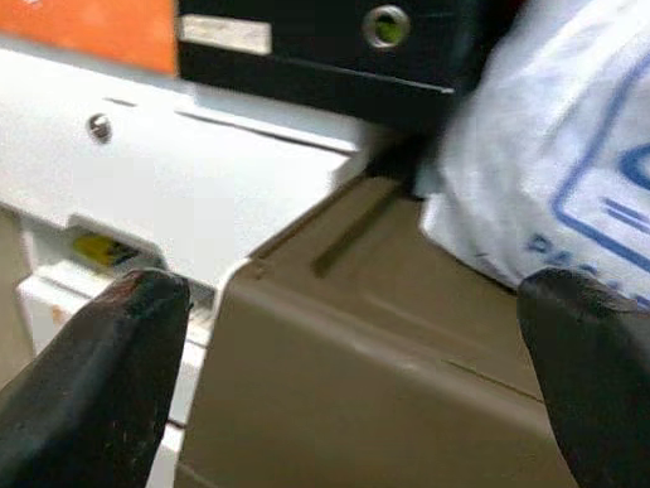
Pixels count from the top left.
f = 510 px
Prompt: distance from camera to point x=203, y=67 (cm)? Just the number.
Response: 37.2

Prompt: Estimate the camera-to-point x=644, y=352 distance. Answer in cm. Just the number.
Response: 6.7

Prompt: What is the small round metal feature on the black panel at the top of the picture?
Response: A lock or round metal fitting

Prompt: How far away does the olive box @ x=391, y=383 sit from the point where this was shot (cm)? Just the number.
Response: 23.1

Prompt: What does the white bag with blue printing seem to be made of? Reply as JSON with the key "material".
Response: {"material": "plastic"}

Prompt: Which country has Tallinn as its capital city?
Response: Tallinn is the capital city of Estonia.

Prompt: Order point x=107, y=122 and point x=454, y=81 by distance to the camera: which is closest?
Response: point x=454, y=81

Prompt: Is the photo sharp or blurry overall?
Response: The photo is rather blurry, with soft edges and little fine detail.

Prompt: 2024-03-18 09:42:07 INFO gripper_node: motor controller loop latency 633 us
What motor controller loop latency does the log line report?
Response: The log line reports a motor controller loop latency of 633 us.

